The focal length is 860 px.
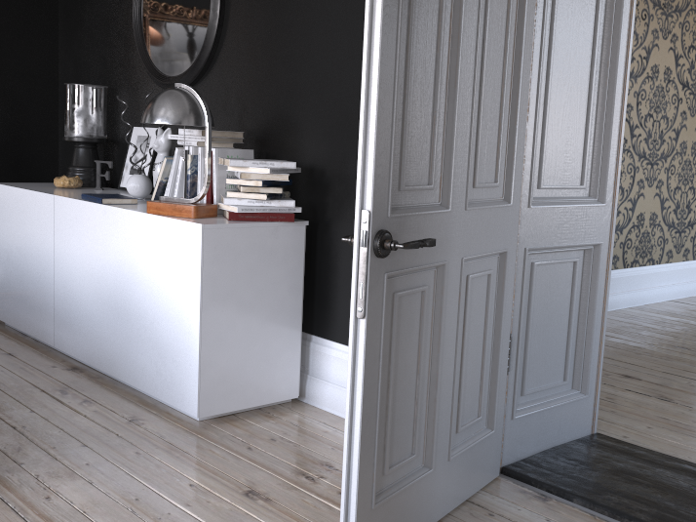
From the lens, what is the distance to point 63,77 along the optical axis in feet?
19.9

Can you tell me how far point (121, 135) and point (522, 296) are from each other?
3.16 meters

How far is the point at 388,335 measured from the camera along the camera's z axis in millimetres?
2519

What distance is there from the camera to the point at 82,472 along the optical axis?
3229 millimetres

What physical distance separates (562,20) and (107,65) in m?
3.27

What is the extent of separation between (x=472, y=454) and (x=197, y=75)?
2.69m

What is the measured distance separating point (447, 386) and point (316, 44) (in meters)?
1.90

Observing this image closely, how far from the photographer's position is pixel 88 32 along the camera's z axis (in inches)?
227

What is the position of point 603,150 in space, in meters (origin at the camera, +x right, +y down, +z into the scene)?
(1.08, -0.47, 3.61)

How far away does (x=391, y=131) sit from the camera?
2360 mm

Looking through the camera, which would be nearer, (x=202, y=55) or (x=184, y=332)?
(x=184, y=332)

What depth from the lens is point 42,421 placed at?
3.77 metres

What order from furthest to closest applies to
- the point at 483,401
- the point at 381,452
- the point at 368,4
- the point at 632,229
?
the point at 632,229 → the point at 483,401 → the point at 381,452 → the point at 368,4

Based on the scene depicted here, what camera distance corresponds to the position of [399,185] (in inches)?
97.2

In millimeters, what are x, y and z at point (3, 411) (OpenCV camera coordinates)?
(-1517, 662, 3876)

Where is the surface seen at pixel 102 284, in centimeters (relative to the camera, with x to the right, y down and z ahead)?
(-122, 12, 435)

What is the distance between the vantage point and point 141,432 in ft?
12.1

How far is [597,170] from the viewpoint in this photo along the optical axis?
3609 millimetres

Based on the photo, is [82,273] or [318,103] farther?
[82,273]

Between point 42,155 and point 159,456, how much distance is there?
11.1ft

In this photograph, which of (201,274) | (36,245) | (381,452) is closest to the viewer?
(381,452)

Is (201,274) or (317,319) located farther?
(317,319)

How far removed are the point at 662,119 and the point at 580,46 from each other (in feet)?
13.4
